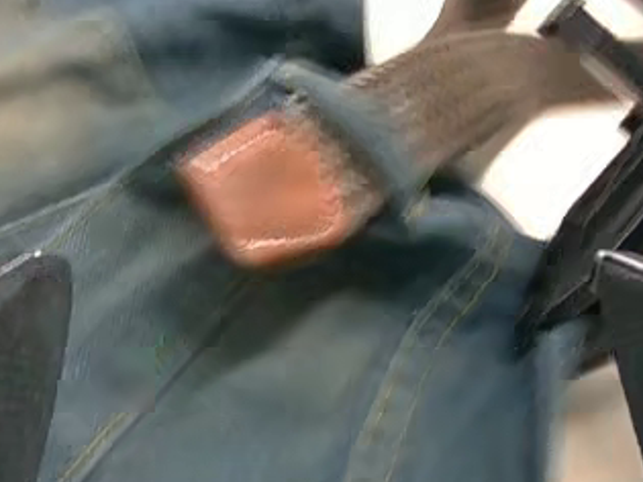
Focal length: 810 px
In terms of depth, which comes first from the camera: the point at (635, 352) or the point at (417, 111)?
the point at (635, 352)
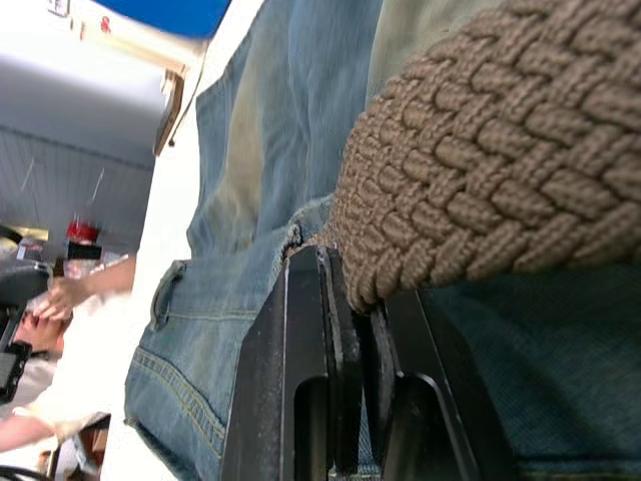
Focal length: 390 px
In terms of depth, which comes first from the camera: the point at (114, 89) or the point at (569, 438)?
the point at (569, 438)
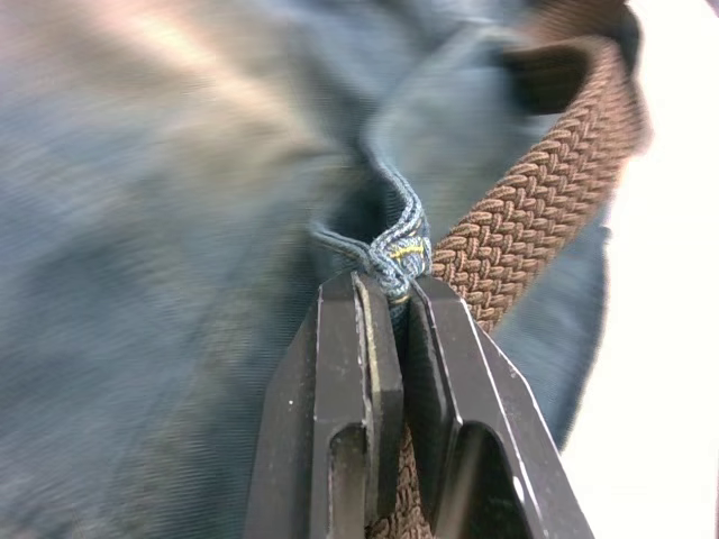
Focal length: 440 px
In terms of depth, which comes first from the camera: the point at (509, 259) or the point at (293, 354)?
the point at (293, 354)
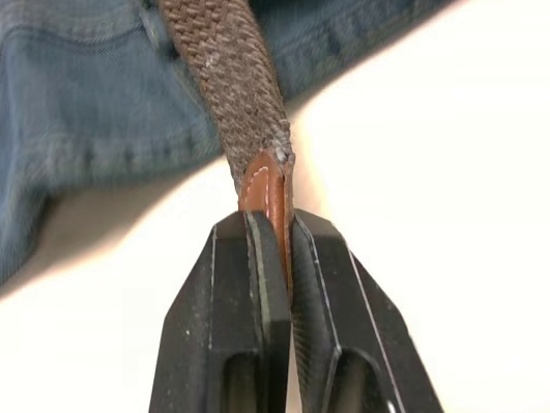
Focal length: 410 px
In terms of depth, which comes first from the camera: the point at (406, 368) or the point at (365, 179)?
the point at (406, 368)
